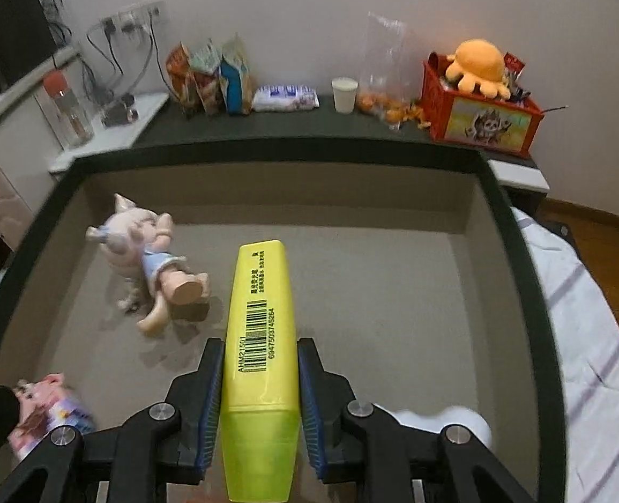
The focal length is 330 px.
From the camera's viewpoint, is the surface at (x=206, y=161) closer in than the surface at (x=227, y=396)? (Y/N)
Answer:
N.
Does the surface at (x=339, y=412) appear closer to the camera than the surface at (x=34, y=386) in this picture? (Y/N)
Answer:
Y.
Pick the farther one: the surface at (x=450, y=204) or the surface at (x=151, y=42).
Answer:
The surface at (x=151, y=42).
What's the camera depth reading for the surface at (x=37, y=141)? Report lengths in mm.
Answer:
700 millimeters.
